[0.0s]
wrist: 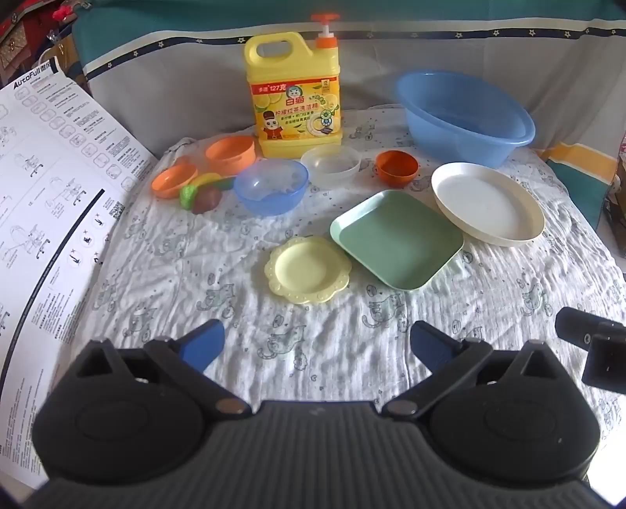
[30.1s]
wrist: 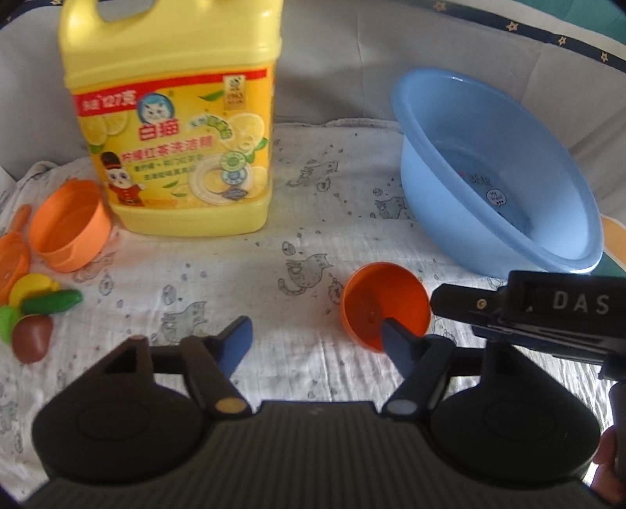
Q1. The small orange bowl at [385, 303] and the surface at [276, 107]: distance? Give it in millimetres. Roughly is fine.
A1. Roughly 236 millimetres.

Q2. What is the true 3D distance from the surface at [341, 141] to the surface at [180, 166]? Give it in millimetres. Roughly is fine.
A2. Roughly 181 millimetres.

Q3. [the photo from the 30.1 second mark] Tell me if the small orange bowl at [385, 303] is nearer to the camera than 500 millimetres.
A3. Yep.

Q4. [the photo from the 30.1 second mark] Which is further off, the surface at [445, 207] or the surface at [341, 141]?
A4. The surface at [341, 141].

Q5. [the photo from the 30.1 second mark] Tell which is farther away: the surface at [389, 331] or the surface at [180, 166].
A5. The surface at [180, 166].

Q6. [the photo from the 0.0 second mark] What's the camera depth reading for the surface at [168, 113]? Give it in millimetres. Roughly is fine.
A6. Roughly 574 millimetres.

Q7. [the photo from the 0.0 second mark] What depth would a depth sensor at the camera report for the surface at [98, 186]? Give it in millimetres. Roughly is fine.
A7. Roughly 466 millimetres.

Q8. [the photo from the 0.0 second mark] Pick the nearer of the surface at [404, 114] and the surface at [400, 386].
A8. The surface at [400, 386].

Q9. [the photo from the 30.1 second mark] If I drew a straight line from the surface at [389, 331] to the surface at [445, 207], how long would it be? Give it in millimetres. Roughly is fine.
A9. Roughly 134 millimetres.

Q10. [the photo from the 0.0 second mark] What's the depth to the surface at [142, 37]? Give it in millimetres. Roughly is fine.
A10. Roughly 431 millimetres.

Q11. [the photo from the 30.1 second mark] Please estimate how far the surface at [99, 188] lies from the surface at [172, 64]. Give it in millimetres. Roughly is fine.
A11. Roughly 162 millimetres.

